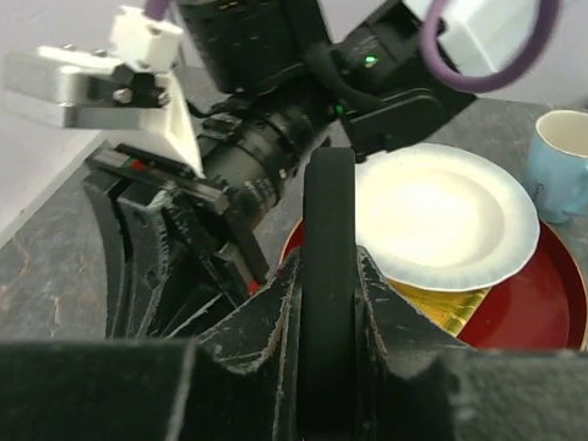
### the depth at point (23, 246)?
577mm

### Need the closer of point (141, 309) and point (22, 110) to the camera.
Point (22, 110)

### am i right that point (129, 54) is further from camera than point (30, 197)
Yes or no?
No

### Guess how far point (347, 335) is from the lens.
100mm

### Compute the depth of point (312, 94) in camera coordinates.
273mm

